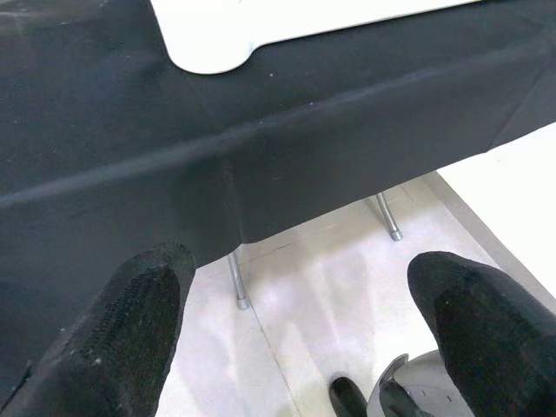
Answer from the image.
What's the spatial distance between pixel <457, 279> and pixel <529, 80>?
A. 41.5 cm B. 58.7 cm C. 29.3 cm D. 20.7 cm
C
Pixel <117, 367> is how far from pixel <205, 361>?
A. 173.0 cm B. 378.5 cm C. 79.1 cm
C
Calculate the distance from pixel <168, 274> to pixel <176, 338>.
1.7 cm.
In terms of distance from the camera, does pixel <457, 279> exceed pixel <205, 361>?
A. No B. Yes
A
